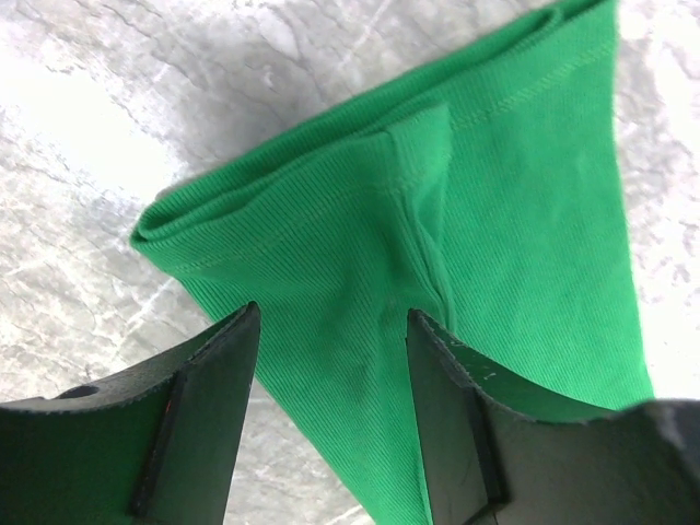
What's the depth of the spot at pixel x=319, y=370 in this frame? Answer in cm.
Around 18.8 cm
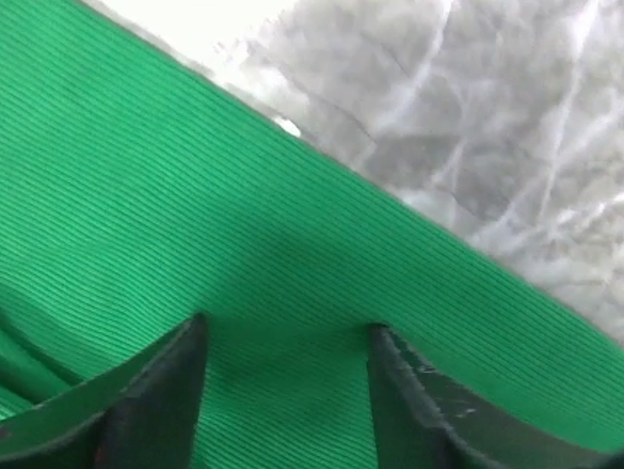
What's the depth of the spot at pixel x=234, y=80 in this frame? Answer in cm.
Around 13.8 cm
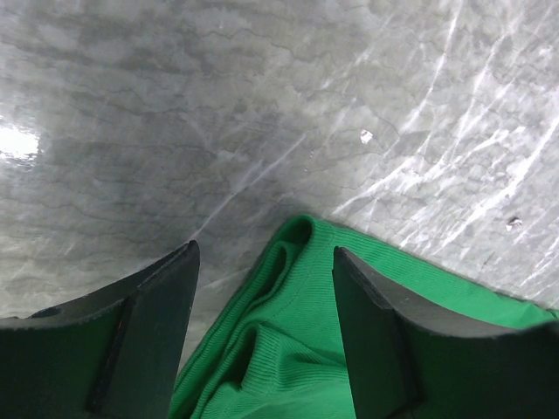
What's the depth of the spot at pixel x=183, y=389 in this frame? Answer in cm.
Around 19.2 cm
